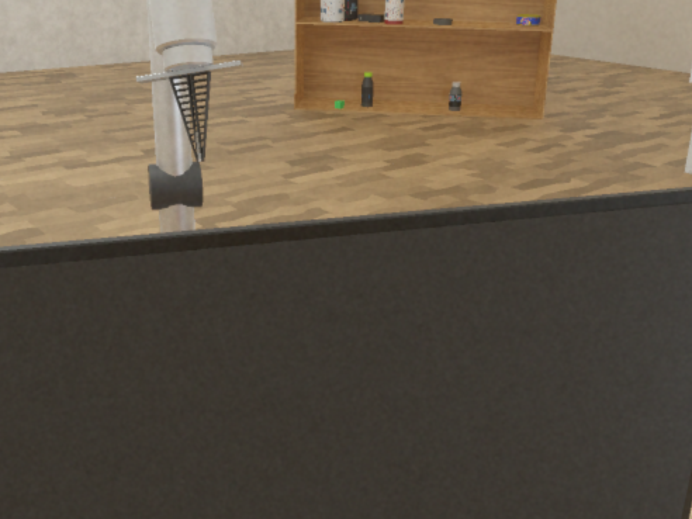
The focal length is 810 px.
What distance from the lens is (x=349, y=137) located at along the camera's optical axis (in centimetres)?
259.9

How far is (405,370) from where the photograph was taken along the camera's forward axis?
0.516m

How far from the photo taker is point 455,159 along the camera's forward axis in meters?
2.365

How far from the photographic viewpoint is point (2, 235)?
5.485ft

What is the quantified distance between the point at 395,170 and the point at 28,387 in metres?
1.850

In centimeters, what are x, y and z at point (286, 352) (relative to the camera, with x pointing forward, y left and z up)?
(48.1, 3.5, -5.5)

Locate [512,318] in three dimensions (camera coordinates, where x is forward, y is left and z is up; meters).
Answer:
(0.530, -0.108, -0.038)

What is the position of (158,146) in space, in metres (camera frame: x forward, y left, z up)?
(1.315, 0.306, 0.183)

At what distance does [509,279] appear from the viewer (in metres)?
0.518

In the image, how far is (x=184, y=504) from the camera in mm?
495

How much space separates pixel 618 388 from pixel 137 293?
0.348 m

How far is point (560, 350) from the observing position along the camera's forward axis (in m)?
0.554

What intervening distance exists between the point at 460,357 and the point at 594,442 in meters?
0.144

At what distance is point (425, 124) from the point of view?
110.62 inches

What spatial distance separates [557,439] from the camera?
58.3 cm
